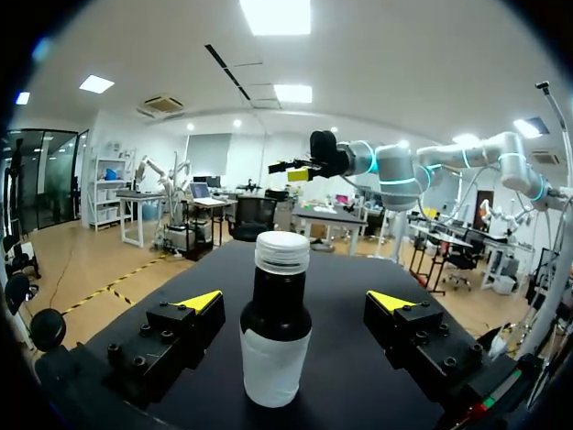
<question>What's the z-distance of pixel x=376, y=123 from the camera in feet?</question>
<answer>9 ft.</answer>
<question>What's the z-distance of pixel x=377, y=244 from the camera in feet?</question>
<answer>14 ft.</answer>
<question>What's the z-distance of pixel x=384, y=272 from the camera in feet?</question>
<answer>2 ft.</answer>
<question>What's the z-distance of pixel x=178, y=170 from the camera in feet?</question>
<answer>8 ft.</answer>
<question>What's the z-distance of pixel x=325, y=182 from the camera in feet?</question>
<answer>14 ft.</answer>
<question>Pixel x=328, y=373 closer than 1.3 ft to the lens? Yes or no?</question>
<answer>Yes.</answer>
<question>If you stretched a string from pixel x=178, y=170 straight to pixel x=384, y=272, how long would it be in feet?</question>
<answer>10 ft.</answer>
